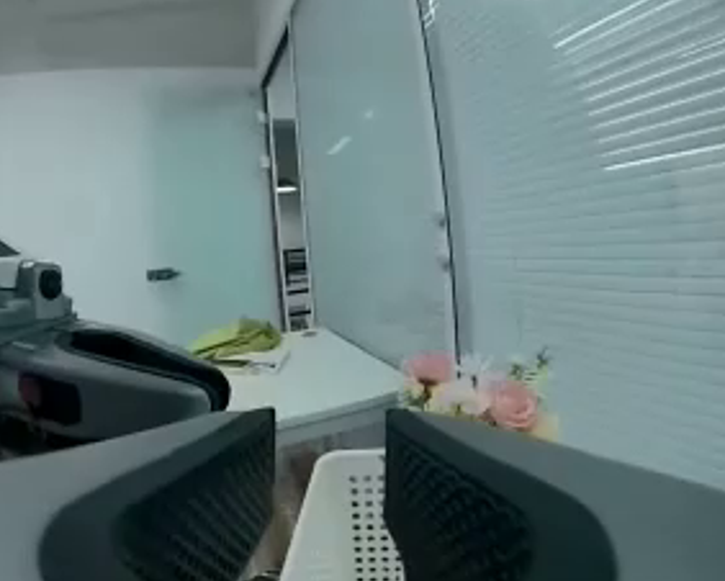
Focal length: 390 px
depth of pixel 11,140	194 cm
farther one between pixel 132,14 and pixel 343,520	Pixel 132,14
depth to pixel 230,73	248 cm
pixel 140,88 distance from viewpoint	225 cm
